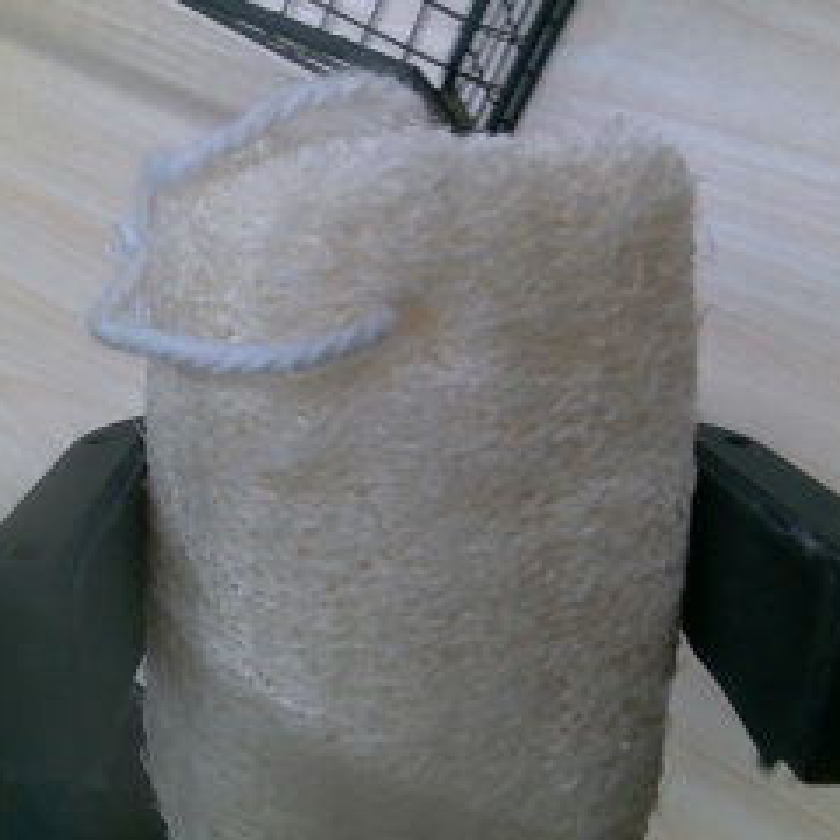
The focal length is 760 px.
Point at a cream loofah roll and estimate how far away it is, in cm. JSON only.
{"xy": [425, 495], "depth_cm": 6.7}
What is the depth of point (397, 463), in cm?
6.7
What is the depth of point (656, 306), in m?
0.068
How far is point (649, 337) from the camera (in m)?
0.069
